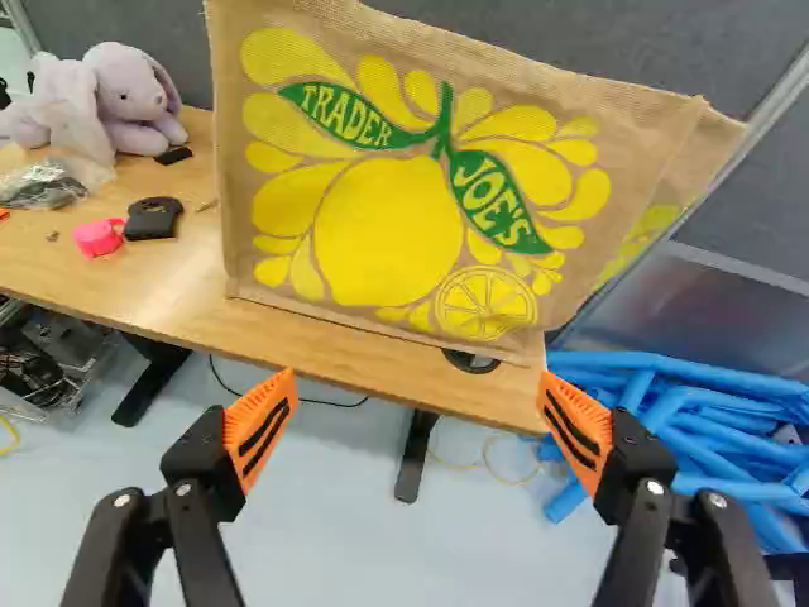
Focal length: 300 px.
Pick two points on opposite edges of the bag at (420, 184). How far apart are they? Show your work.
Real span ≈ 43.1 cm
Endpoints: (214, 126), (643, 248)
Span in the image = √((643 − 214)² + (248 − 126)²) = 446 px
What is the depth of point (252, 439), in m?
0.13
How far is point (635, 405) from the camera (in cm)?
98.6
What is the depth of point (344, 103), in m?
0.29
